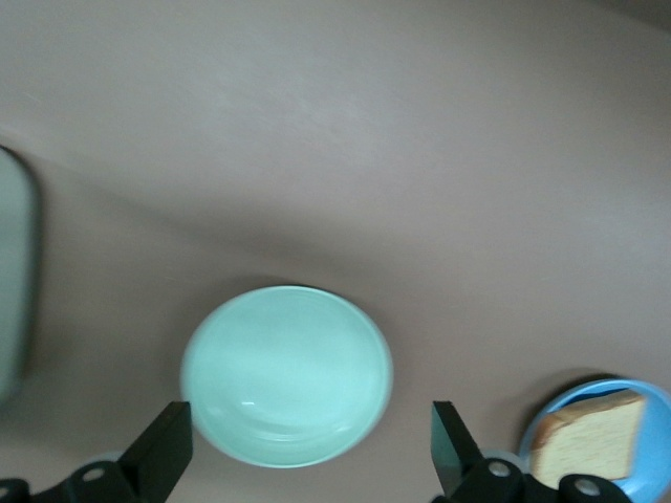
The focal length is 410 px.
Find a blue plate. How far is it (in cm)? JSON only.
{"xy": [287, 364], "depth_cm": 41.1}
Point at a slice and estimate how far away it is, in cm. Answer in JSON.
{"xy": [588, 437], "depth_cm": 42.8}
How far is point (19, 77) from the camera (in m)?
0.329
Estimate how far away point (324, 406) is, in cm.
42.6
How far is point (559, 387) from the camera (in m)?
0.465
